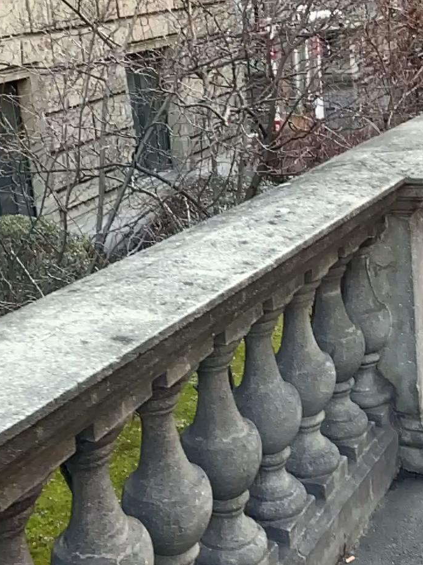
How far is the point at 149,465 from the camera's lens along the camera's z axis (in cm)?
208

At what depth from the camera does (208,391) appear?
2.24 metres

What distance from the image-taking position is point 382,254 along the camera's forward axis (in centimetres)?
321

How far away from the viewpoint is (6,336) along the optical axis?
5.48ft

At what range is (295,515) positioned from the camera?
2.63 meters

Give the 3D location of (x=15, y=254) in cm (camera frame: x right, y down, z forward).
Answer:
(-56, -8, 278)

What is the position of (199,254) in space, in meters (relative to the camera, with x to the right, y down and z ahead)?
(-0.03, -0.06, 2.15)

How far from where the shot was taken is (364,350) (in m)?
3.17

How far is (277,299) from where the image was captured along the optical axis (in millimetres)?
2489

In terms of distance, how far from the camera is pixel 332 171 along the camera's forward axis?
2.96 metres

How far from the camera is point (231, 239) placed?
2.25 metres

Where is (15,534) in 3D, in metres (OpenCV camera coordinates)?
(-0.33, 0.42, 1.66)
